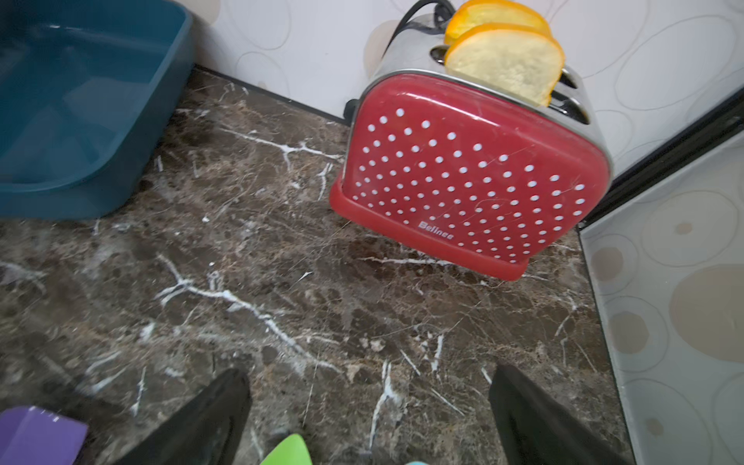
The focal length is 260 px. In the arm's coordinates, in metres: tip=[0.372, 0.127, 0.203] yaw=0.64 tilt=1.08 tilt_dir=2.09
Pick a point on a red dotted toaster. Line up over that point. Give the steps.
Red dotted toaster: pixel (474, 177)
Going straight down, the gripper lands at: (327, 405)
Offset right in the picture ≈ 0.109 m
Offset up in the picture ≈ 0.167 m
Picture right, in the arm's axes = (cos(yaw), sin(yaw)) = (cos(0.64), sin(0.64)) = (0.802, 0.597)
Picture up, in the arm's axes = (-sin(yaw), cos(yaw)) = (-0.597, 0.802)
Move = offset right × picture right + offset up × picture up = 0.109 × (0.802, 0.597) + 0.167 × (-0.597, 0.802) = (-0.012, 0.199) m
Goal = tip + move = (0.372, 0.127) + (-0.012, 0.199) = (0.360, 0.326) m
Length of the move = √((-0.012)² + 0.199²) = 0.199 m
Already lined up (within 0.02 m)? 0.199 ≥ 0.02, so no
